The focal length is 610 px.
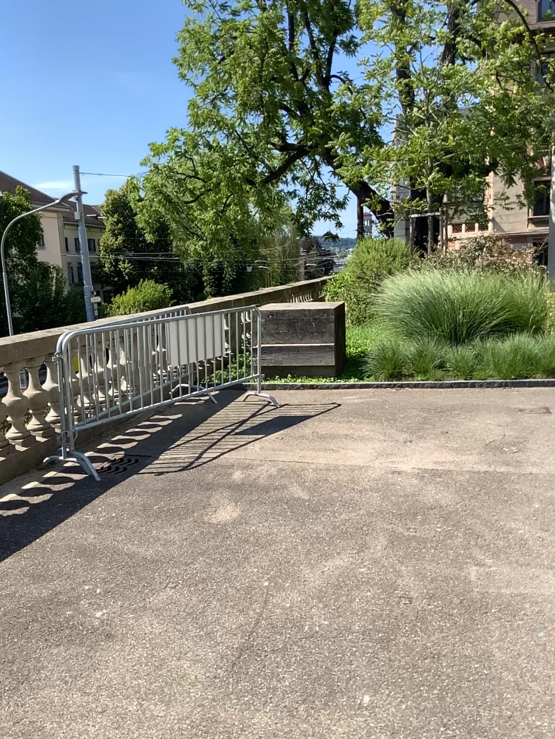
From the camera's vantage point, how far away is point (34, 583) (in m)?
3.16

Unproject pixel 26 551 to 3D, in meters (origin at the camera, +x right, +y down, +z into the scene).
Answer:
(-1.44, 1.09, 3.54)

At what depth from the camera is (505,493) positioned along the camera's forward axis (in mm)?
3822

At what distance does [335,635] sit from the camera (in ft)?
8.32

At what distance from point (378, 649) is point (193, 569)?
45.1 inches

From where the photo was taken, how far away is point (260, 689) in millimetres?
2232

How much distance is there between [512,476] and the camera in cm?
408

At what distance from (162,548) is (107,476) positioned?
4.79 ft

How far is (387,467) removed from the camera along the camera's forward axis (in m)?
4.47

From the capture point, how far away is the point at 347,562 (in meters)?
3.14

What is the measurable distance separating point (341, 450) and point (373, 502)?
1.13m

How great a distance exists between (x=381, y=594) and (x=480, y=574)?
499mm

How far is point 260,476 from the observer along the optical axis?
4547 millimetres

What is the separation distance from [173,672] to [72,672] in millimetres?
403

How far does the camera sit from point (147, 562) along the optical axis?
3.31 meters

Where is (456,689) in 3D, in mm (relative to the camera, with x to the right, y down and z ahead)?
(636, 1159, 2164)

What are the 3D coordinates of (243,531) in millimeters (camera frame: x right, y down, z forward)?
(-197, 1001, 3617)
